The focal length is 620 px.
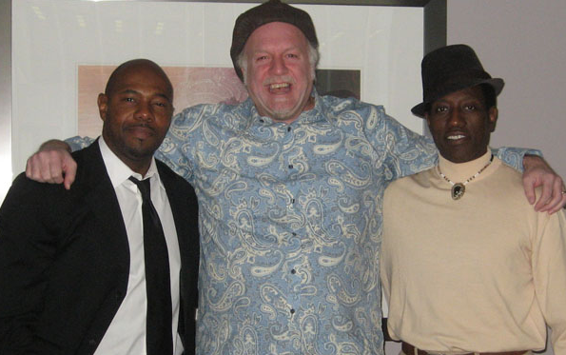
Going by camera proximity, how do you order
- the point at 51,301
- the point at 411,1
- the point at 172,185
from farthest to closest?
the point at 411,1 → the point at 172,185 → the point at 51,301

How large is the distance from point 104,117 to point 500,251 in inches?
44.2

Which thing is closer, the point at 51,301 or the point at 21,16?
the point at 51,301

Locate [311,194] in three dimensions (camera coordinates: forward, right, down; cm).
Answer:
(175, 8, 5)

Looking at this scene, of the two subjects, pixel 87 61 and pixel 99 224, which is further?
pixel 87 61

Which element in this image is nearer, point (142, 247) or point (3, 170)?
point (142, 247)

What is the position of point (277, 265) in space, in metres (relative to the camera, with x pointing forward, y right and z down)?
(1.71, -0.02, 0.24)

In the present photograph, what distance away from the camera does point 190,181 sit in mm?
1935

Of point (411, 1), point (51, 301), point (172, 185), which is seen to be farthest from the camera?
point (411, 1)

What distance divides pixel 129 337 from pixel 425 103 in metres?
1.02

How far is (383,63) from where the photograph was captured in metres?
2.14

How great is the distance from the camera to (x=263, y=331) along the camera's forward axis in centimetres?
168

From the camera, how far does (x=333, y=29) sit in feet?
6.97

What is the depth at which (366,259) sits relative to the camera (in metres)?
1.82

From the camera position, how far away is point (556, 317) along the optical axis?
161 cm

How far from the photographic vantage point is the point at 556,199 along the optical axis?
1.62 metres

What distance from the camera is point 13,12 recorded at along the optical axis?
201 cm

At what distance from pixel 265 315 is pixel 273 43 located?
0.78 m

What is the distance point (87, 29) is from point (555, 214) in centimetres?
153

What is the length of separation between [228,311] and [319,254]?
298 millimetres

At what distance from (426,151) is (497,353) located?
23.6 inches

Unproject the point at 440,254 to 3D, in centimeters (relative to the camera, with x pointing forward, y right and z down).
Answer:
(169, 43, 21)

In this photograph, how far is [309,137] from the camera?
1.81 meters
